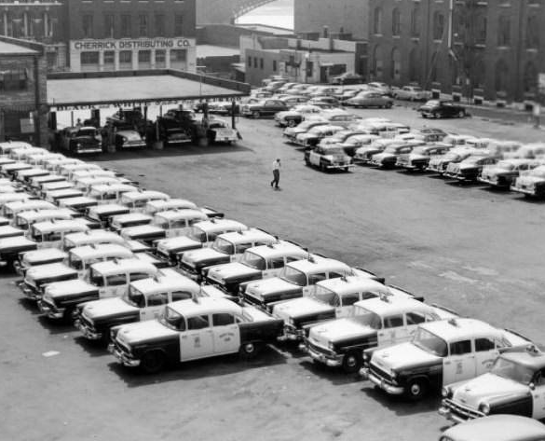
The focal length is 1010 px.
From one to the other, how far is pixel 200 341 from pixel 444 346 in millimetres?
5150

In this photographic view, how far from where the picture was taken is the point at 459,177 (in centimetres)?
4351

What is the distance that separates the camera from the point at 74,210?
35.3 m

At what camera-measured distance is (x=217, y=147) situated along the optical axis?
2110 inches

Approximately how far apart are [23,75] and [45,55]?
1.52 metres

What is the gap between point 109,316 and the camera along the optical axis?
22364 millimetres

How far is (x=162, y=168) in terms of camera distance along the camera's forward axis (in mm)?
47335

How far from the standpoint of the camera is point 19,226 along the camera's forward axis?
1254 inches

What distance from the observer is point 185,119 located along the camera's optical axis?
55694 millimetres

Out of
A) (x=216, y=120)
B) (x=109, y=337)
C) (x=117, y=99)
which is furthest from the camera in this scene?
(x=216, y=120)

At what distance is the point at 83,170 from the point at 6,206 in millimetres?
8180

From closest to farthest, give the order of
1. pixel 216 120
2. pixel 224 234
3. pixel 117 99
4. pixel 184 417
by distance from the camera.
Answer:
pixel 184 417 < pixel 224 234 < pixel 117 99 < pixel 216 120

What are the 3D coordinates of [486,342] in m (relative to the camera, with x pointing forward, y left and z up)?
(19.92, -4.25, -2.42)

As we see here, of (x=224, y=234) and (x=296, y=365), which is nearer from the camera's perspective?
(x=296, y=365)

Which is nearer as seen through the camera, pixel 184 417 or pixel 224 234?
pixel 184 417

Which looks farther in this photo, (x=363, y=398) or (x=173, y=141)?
(x=173, y=141)

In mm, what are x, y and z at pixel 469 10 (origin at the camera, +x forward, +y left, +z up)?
(30710, -6051, 6456)

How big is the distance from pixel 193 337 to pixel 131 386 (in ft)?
6.03

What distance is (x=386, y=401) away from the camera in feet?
62.9

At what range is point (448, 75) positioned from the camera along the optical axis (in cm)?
6958

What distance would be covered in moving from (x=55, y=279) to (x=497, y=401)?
492 inches

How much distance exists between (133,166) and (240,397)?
97.5 feet

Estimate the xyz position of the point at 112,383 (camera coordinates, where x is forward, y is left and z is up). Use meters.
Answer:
(20.15, 3.16, -3.22)
